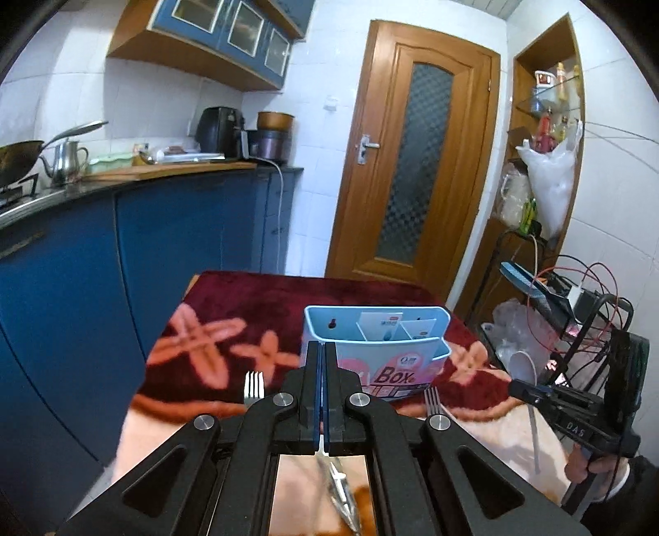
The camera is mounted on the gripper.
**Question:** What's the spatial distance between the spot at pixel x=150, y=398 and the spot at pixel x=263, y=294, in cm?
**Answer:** 28.6 centimeters

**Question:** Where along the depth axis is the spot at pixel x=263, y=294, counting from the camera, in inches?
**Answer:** 18.6 inches

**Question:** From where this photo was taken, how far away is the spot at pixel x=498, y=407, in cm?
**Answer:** 28.7 centimeters

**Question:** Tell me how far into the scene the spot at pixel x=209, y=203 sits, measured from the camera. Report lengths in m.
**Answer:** 0.797 meters

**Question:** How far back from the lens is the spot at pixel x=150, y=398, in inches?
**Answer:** 8.9 inches

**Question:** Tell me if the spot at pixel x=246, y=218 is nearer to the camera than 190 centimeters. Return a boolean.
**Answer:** True

